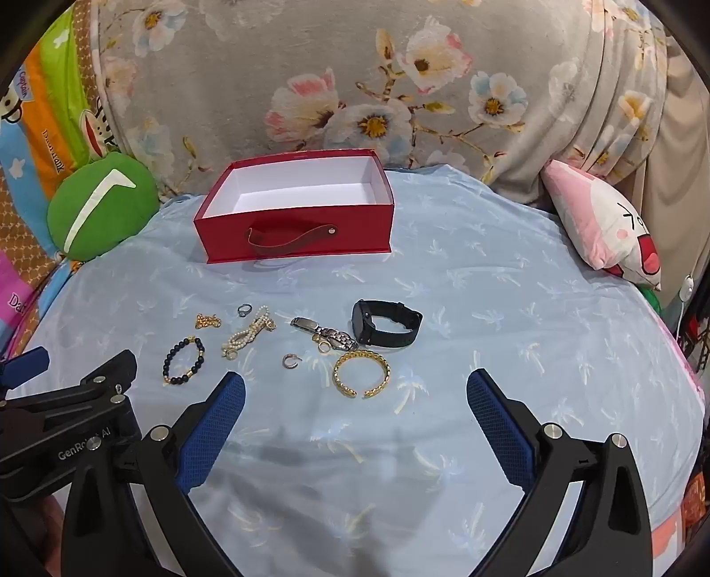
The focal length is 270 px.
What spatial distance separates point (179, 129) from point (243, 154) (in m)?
0.20

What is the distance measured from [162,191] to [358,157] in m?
0.59

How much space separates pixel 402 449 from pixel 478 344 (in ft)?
0.55

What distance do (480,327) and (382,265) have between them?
18.0cm

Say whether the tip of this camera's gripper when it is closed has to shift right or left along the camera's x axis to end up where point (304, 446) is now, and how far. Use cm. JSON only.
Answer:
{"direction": "left", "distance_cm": 5.0}

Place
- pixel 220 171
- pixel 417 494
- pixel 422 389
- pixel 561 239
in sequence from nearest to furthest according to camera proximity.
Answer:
1. pixel 417 494
2. pixel 422 389
3. pixel 561 239
4. pixel 220 171

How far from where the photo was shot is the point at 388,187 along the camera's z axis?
1.436ft

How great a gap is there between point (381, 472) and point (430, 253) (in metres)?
0.36

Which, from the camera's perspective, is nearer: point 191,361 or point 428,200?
point 191,361

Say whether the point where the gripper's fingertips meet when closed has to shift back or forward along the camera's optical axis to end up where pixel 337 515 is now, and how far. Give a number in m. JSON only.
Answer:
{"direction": "forward", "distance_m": 0.046}

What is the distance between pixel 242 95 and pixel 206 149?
0.18 meters

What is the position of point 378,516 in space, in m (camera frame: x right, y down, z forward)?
(0.018, 0.181, 0.175)

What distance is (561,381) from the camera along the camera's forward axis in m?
0.27

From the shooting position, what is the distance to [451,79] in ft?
1.49

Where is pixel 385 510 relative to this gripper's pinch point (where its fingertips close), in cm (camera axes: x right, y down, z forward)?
(2.3, 14.1, 5.0)

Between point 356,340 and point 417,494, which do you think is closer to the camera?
point 417,494

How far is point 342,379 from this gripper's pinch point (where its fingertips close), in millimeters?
160

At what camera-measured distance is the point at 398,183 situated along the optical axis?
2.013 feet

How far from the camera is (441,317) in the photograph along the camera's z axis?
0.35 m

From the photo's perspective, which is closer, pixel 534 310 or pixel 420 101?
pixel 534 310

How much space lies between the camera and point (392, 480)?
7.88 inches

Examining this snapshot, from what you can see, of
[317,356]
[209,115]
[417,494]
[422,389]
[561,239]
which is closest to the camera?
[417,494]

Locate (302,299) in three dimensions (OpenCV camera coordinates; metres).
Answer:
(-0.075, 0.002, 0.372)

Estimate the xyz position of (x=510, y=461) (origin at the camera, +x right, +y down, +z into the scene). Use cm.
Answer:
(4.9, 5.2, 6.6)

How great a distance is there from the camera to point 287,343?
314 mm

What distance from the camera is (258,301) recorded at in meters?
0.37

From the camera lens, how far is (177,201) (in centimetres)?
64.1
